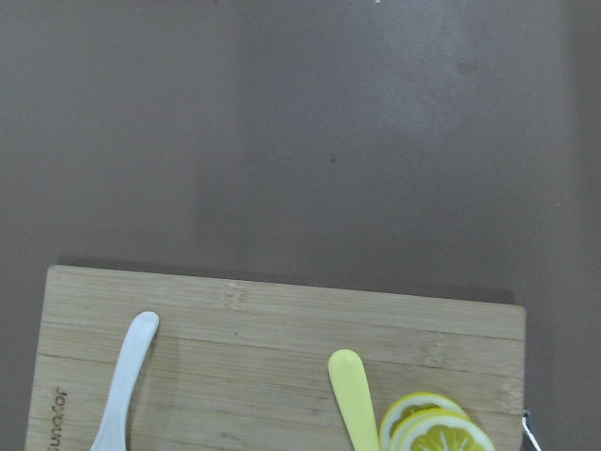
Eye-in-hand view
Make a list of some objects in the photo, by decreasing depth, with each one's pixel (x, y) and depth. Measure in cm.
- wooden cutting board: [230, 365]; 29.1 cm
- white plastic spoon: [110, 436]; 28.7 cm
- yellow plastic spoon: [348, 380]; 27.2 cm
- yellow lemon slice: [405, 407]; 26.4 cm

